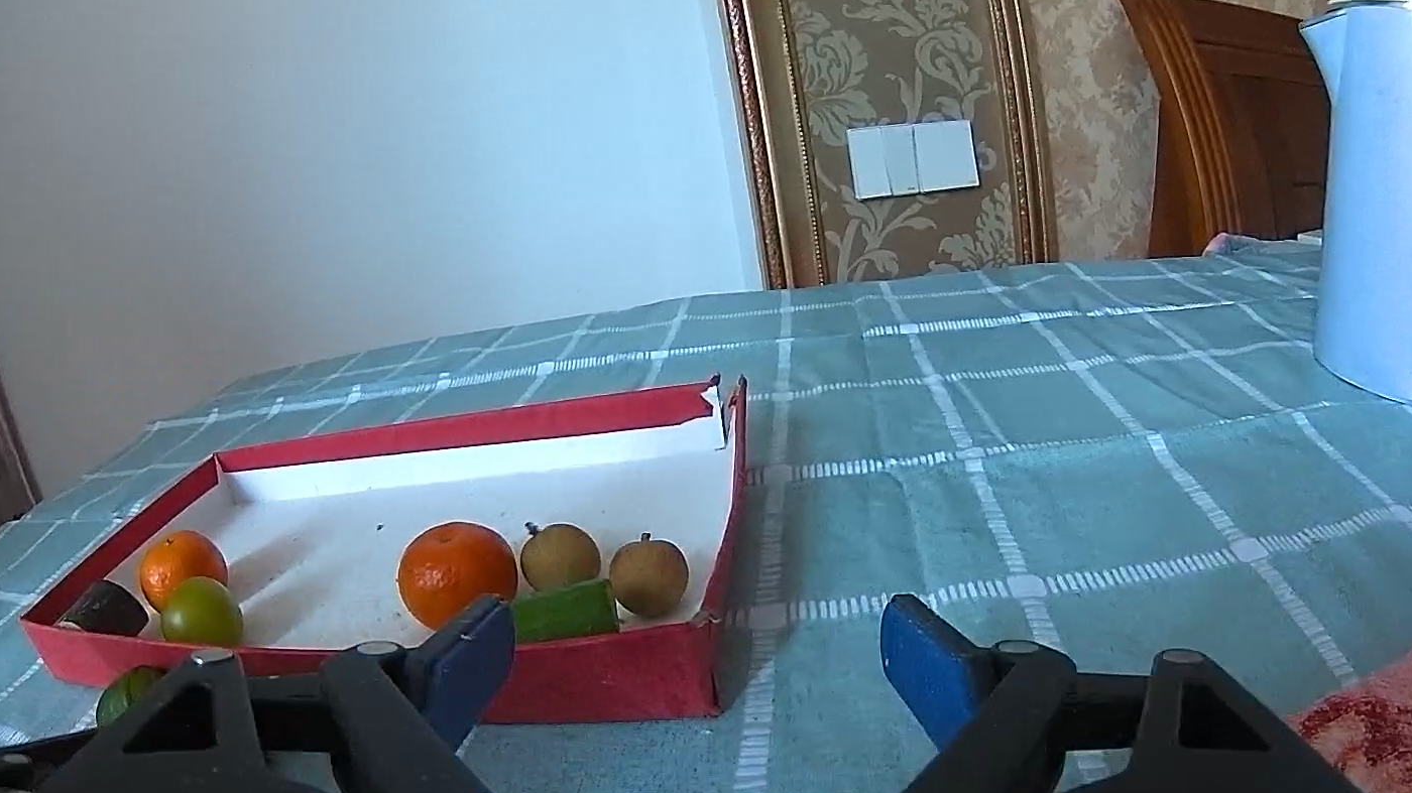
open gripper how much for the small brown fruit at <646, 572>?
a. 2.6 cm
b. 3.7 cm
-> a
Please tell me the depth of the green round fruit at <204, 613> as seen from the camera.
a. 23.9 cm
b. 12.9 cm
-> a
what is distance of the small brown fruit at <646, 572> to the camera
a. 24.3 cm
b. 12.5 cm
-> a
